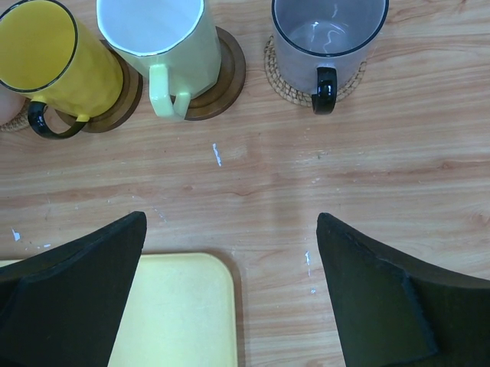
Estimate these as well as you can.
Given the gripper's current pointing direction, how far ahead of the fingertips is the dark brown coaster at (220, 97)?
194 millimeters.
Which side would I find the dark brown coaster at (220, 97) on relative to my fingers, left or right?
Left.
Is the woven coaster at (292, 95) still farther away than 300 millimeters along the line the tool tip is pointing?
No.
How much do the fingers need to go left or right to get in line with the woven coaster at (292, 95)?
Right by 58 millimeters.
